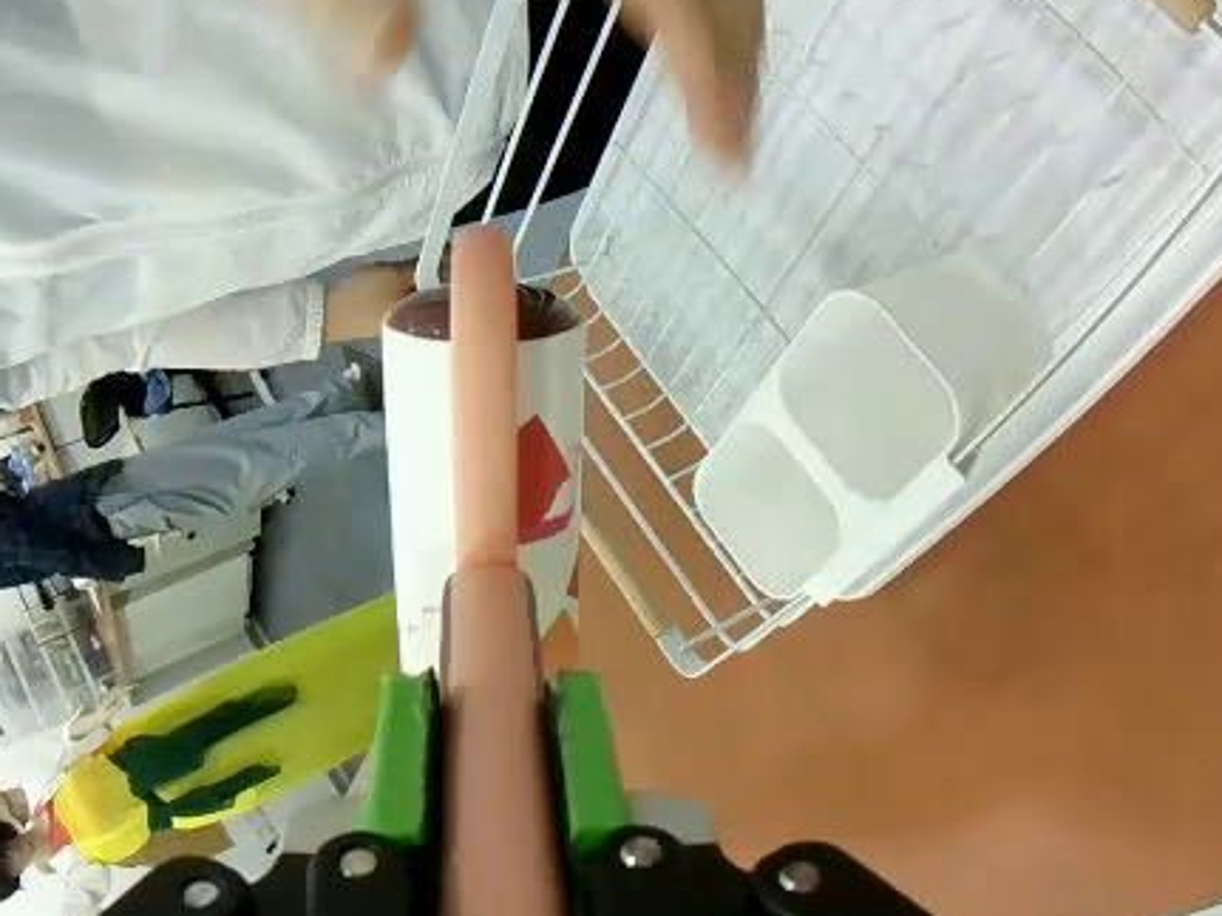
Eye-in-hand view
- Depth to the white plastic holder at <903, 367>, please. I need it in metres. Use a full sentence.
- From where the picture was taken, the white plastic holder at <903, 367> is about 0.377 m away.
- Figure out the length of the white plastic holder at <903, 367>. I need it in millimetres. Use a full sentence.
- The longest measurement of the white plastic holder at <903, 367> is around 178 mm.
